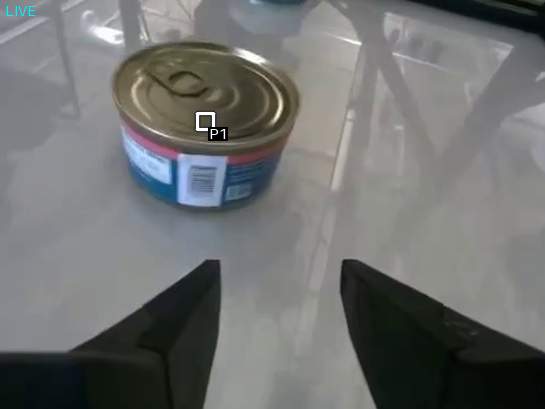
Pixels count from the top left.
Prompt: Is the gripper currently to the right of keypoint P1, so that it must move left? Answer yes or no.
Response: yes

